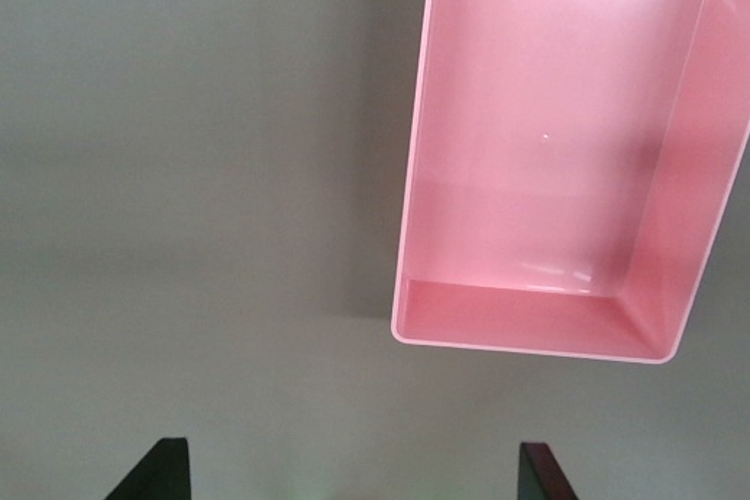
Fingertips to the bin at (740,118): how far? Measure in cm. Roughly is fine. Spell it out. Thirty-eight centimetres
